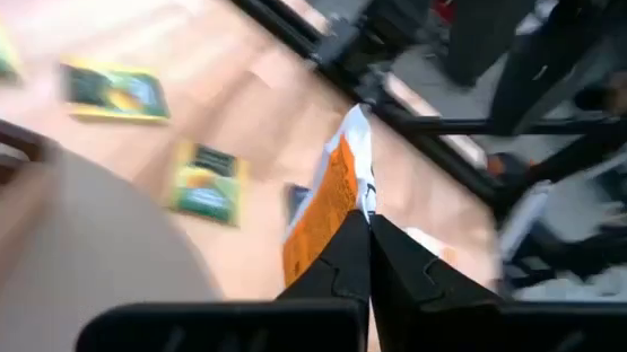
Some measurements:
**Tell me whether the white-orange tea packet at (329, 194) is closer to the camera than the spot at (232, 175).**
yes

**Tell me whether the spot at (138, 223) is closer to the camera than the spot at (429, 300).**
no

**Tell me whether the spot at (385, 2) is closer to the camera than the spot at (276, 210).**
no

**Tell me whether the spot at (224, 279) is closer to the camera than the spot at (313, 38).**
yes

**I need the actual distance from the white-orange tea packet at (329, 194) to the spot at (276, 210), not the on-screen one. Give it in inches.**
Straight line: 9.5 inches.

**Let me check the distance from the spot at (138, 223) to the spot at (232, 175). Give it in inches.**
Best guess: 3.9 inches.

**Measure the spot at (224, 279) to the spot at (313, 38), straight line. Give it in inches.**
Close to 16.7 inches.

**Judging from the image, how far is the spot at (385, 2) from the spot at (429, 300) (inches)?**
Close to 19.4 inches.

